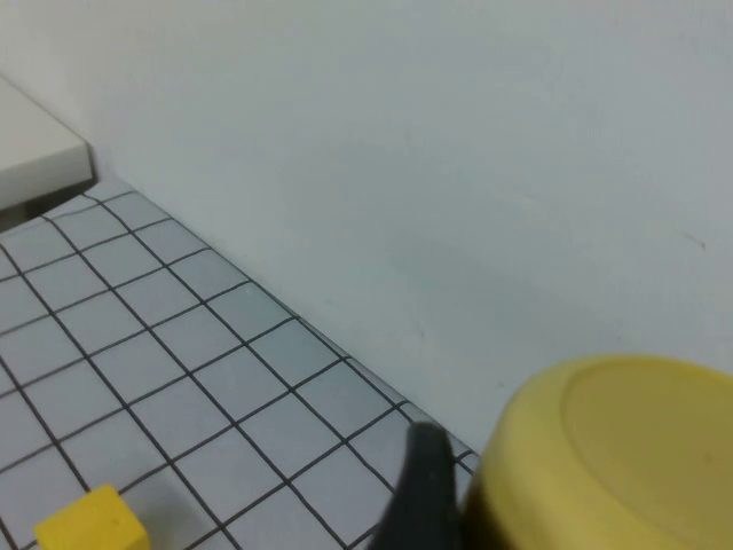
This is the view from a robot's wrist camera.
How much distance separates the camera from the surface at (x=133, y=501)?
A: 0.173 metres
B: 0.349 metres
B
distance camera the surface at (x=346, y=508)
A: 0.228 metres
B: 0.354 metres
B
How far away from the viewer does the surface at (x=582, y=104) sit?
A: 0.419 metres
B: 0.224 metres
B
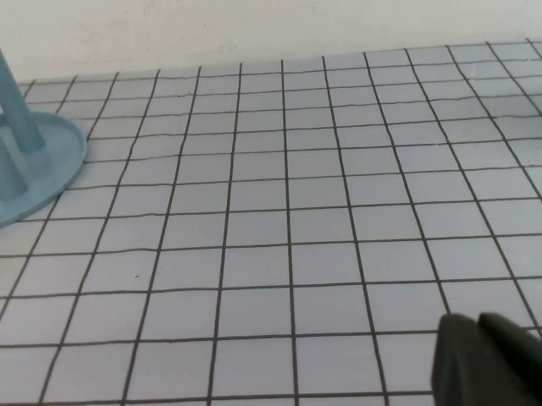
How much distance separates the camera from the surface at (x=416, y=170)?
A: 0.579 metres
B: 0.405 metres
B
distance camera the surface at (x=286, y=72)
A: 2.999 metres
B: 0.534 metres
C: 0.949 metres
D: 1.687 metres
B
How far away from the viewer does the surface at (x=298, y=183) sit?
A: 0.818 metres
B: 0.400 metres
B
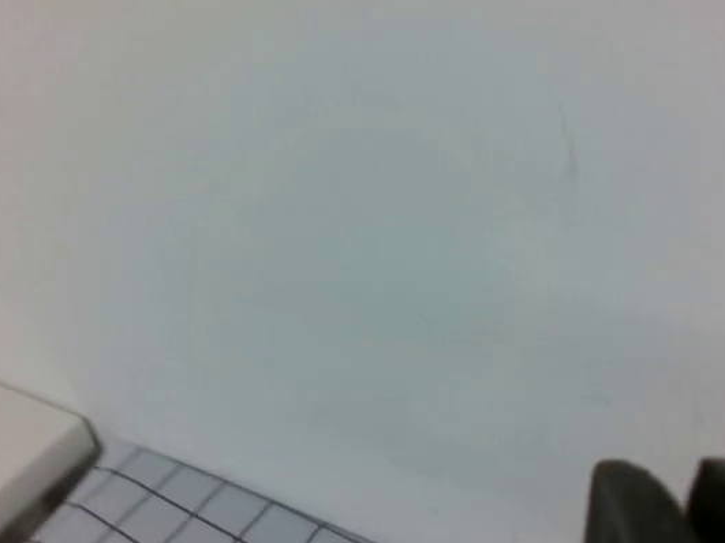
How much distance separates the camera from the surface at (x=395, y=218)?
A: 0.609 metres
B: 0.350 metres
B
distance camera the surface at (x=468, y=52)
A: 0.293 metres
B: 0.571 metres
C: 0.150 metres
D: 1.115 metres
A
How far away from the viewer does the surface at (x=411, y=337) sit?
A: 1.676 metres
B: 0.807 metres
C: 0.388 metres
C
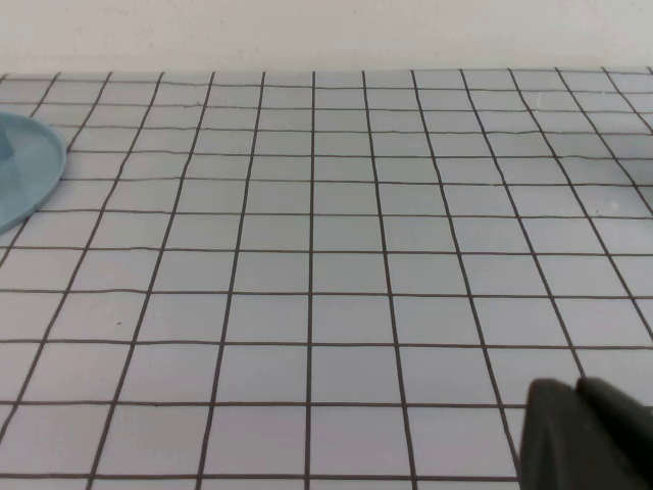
How much distance separates the camera from the surface at (x=148, y=101)?
A: 0.827 metres
B: 0.504 metres
B
distance camera the surface at (x=578, y=137)
A: 0.274 metres
B: 0.486 metres
C: 0.155 metres
D: 0.863 metres
B
How far away from the viewer does the surface at (x=400, y=16) sit?
A: 0.528 metres
B: 1.129 metres
C: 0.247 metres
A
